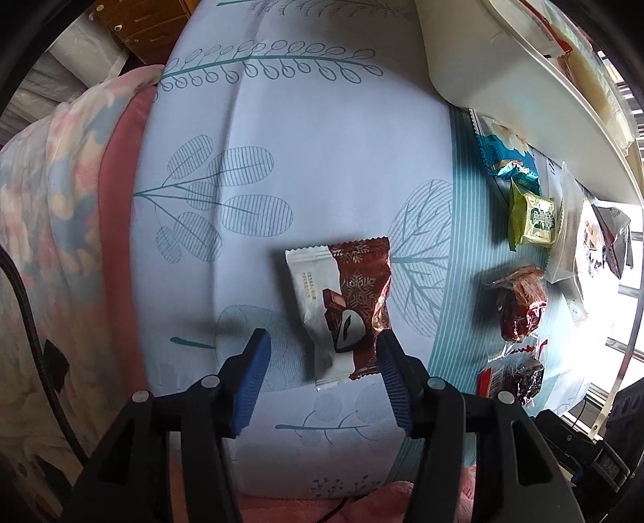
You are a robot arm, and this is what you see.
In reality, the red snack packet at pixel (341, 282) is 44mm wide.
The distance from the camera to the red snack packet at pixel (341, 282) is 125mm.
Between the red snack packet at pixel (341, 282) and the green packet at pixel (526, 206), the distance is 138mm.
